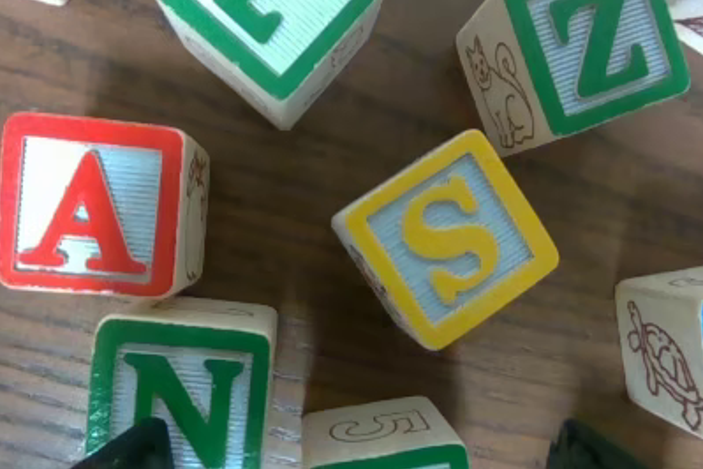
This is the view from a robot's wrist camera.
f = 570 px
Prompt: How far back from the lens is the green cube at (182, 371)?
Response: 96 millimeters or so.

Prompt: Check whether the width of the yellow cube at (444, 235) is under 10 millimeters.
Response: No

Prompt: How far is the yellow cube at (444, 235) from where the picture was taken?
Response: That's 101 millimeters.

